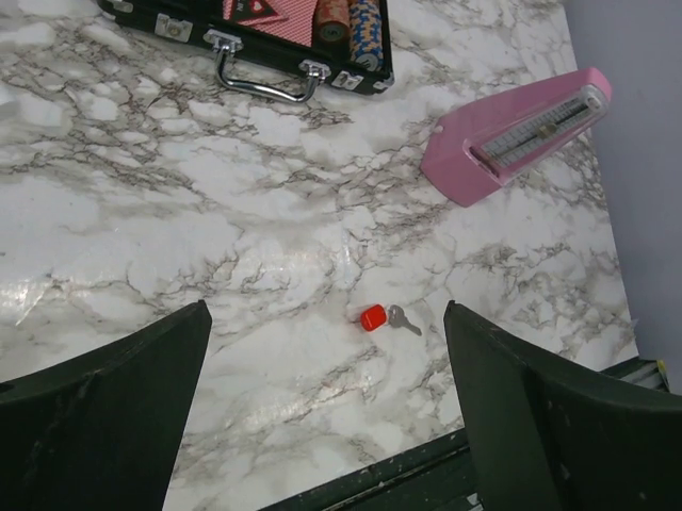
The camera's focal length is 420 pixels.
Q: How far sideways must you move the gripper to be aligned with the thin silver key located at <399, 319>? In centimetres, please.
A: Best guess: 6.9 cm right.
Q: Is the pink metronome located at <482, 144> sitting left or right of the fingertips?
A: Right.
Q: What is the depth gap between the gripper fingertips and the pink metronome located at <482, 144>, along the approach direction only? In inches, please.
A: Estimated 13.0 in.
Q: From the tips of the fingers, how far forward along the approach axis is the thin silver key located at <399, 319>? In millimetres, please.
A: 172 mm or so.
